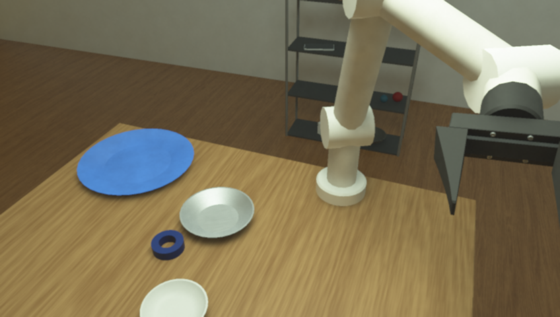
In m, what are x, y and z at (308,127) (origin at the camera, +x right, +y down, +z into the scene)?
(0.177, -0.198, 2.773)

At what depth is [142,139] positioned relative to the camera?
1132mm

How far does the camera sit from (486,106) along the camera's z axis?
491 mm

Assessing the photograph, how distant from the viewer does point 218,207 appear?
36.50 inches

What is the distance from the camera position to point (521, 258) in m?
1.903

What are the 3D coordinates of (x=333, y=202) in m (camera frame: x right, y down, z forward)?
(0.112, 0.093, 0.927)

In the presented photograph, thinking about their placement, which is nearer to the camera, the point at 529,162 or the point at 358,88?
the point at 529,162

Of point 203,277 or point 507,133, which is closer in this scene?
point 507,133

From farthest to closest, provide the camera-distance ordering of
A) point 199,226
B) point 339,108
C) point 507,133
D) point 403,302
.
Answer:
1. point 199,226
2. point 339,108
3. point 403,302
4. point 507,133

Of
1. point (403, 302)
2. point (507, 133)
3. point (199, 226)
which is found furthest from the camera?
point (199, 226)

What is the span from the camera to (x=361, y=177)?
0.954m

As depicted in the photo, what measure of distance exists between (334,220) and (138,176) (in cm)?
46.2

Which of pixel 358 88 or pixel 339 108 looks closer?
pixel 358 88

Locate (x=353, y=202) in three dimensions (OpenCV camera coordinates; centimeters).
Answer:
(15.5, 9.3, 92.7)

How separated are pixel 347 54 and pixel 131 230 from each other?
53.8 centimetres

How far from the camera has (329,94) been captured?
254.5cm

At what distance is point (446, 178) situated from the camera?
426 millimetres

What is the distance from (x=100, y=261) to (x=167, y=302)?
0.565 feet

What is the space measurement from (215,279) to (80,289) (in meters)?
0.232

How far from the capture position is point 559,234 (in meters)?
2.020

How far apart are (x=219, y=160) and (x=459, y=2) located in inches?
86.49

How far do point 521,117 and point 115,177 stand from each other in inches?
33.17

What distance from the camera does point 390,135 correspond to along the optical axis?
2.685m
